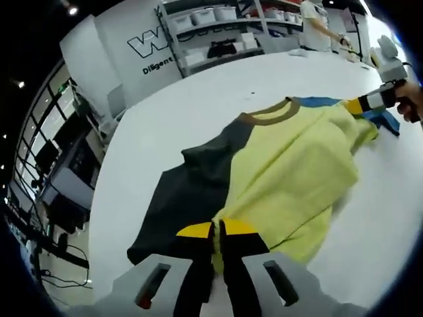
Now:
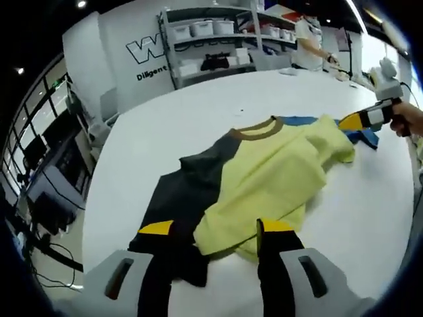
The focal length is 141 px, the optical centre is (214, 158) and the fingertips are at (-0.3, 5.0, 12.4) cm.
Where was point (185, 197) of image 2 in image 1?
[188, 197]
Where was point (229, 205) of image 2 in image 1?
[240, 208]
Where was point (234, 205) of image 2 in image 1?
[248, 208]
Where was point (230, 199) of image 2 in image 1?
[242, 201]
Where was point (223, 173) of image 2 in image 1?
[232, 167]
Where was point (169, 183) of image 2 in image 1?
[172, 181]
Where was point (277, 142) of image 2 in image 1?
[295, 127]
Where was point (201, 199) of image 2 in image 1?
[206, 198]
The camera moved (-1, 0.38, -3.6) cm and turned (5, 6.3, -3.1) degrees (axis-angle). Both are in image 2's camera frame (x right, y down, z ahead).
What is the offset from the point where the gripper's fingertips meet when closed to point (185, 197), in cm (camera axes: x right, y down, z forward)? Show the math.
In image 1: (188, 197)
Lens distortion: small
With the camera's turn undone = (188, 197) rotated by (-5, -6.3, 3.1) degrees = (168, 210)
Parallax in x = 168 - 185 = -17 px
Pixels from centre = 168 - 214 = -46 px
Depth = (focal length * move right - pixels from centre * move ahead) / parallax = (141 * (-1) - (-46) * (-3.6)) / (-17) = (-141 - 165.6) / (-17) = -306.6 / (-17) = 18.0 cm
Right of the camera ~ -3.9 cm
Down from the camera ~ 5.2 cm
From the fingertips = (right, down, depth) - fingertips = (-3.9, 5.2, 18.0) - (-0.3, 5.0, 12.4) = (-3.6, 0.2, 5.6) cm
Between the fingers? no
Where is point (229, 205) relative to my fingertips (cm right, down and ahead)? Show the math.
In image 1: (240, 208)
Lens distortion: small
With the camera's turn undone = (240, 208) rotated by (-5, -6.3, 3.1) degrees = (222, 223)
Parallax in y = 223 - 205 = 18 px
Pixels from centre = 223 - 158 = 65 px
Depth = (focal length * move down - pixels from centre * move ahead) / parallax = (141 * 0.38 - 65 * (-3.6)) / 18 = (53.58 - (-234)) / 18 = 287.58 / 18 = 16.0 cm
Right of the camera ~ 1.7 cm
Down from the camera ~ 5.5 cm
From the fingertips = (right, down, depth) - fingertips = (1.7, 5.5, 16.0) - (-0.3, 5.0, 12.4) = (2.0, 0.5, 3.6) cm
Between the fingers? no
